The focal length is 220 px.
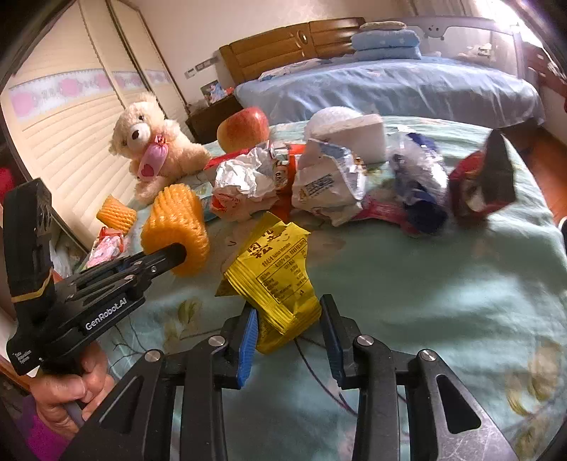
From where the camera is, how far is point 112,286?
90 millimetres

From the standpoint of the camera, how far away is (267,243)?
108mm

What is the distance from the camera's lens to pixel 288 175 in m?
0.183

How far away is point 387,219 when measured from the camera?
0.154m

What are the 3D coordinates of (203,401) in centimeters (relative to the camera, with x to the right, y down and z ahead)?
(-2.4, 4.4, 4.6)

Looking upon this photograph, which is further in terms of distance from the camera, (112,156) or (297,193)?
(112,156)

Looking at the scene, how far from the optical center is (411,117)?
0.874ft

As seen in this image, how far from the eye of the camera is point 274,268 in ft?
0.347

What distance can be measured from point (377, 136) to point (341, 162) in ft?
0.290

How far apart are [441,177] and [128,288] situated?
20.7 cm

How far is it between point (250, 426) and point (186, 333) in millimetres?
90

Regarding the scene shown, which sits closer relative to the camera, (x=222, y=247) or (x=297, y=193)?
(x=297, y=193)

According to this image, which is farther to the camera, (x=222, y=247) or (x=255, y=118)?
(x=255, y=118)

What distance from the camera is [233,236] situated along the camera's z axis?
21.2 centimetres

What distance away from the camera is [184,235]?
0.442 feet

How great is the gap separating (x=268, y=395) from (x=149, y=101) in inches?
19.44

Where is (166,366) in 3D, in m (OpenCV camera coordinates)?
(-0.045, 0.046, 0.063)
